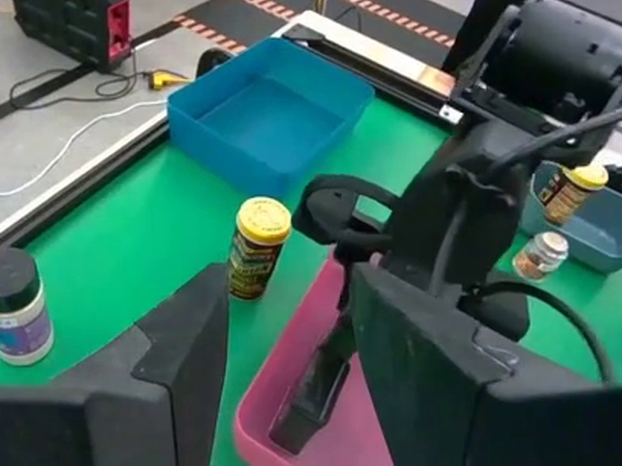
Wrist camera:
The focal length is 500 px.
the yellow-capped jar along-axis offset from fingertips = 30 centimetres
